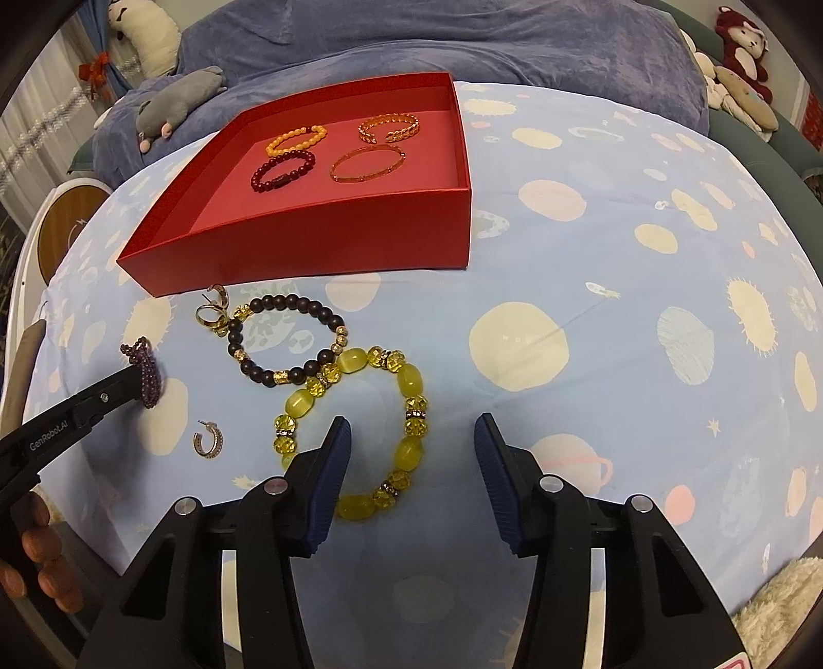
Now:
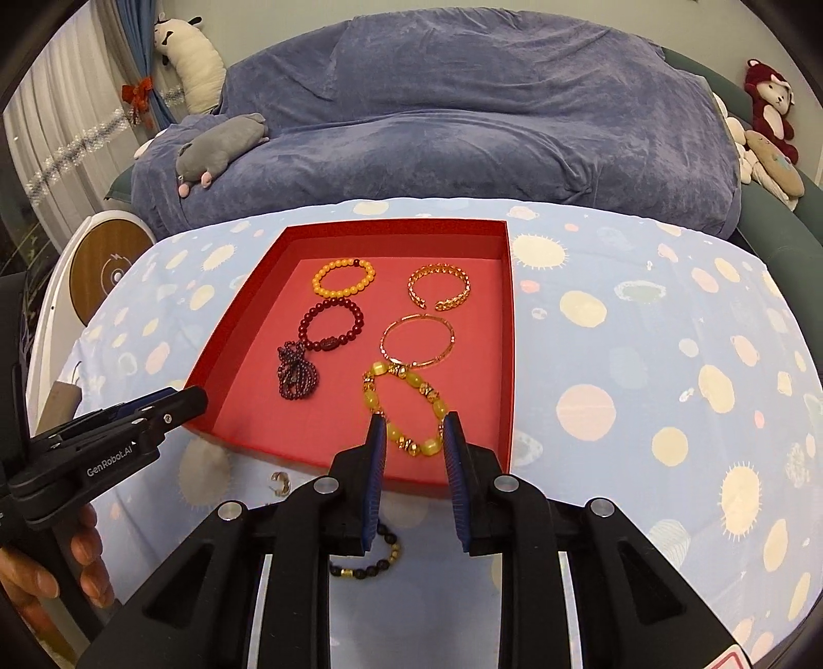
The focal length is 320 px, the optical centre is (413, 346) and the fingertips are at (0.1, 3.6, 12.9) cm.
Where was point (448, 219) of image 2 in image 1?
[395, 75]
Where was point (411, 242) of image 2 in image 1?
[361, 102]
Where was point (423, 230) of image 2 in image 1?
[372, 89]
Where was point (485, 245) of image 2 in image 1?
[433, 95]
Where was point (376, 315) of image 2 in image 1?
[327, 155]
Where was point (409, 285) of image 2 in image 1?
[359, 130]
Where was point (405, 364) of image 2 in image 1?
[356, 177]
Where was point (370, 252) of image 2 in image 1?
[322, 119]
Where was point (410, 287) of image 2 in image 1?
[360, 131]
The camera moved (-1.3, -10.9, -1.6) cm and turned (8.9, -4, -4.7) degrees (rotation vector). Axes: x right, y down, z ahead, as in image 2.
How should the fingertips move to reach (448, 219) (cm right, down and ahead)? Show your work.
In image 1: (395, 75)
Lens distortion: too large to triangulate
Depth by eye ≈ 28.8 cm
Right of the camera ≈ 3.4 cm
Down from the camera ≈ -12.2 cm
Offset = (right, down, depth) - fingertips = (3.4, -12.2, 28.8) - (0.1, 3.6, 12.9) = (3.3, -15.8, 15.9) cm
Between the fingers? no
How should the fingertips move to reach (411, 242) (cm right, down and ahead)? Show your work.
In image 1: (361, 102)
Lens distortion: too large to triangulate
Depth by eye ≈ 31.7 cm
Right of the camera ≈ -0.2 cm
Down from the camera ≈ -10.7 cm
Offset = (right, down, depth) - fingertips = (-0.2, -10.7, 31.7) - (0.1, 3.6, 12.9) = (-0.3, -14.3, 18.8) cm
Between the fingers? no
